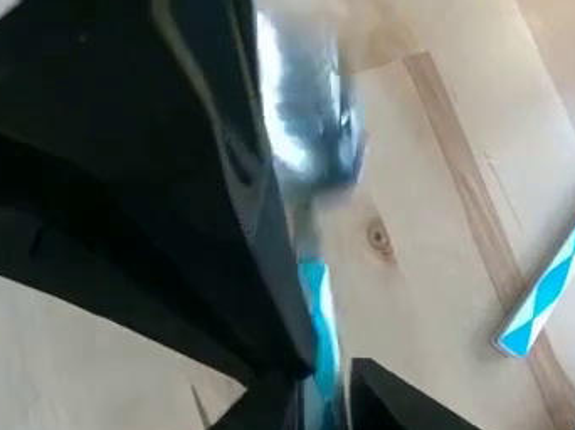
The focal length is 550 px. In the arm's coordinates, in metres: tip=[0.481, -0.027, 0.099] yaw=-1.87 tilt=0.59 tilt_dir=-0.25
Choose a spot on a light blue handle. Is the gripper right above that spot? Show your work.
Light blue handle: pixel (320, 340)
Where the gripper would land: (317, 402)
Offset right in the picture ~ -0.003 m
Offset up in the picture ~ 0.009 m
Picture right, in the arm's axes = (cos(yaw), sin(yaw)) = (cos(-1.87), sin(-1.87)) = (-0.295, -0.956)
Picture up, in the arm's axes = (-sin(yaw), cos(yaw)) = (0.956, -0.295)
Move = offset right * picture right + offset up * picture up = -0.003 * (-0.295, -0.956) + 0.009 * (0.956, -0.295) = (0.009, 0.000) m
New position = tip + move = (0.481, -0.027) + (0.009, 0.000) = (0.490, -0.027) m
Length of the move = sqrt(0.009**2 + 0.000**2) = 0.009 m
Lined up (within 0.02 m)? 0.009 < 0.02, so yes
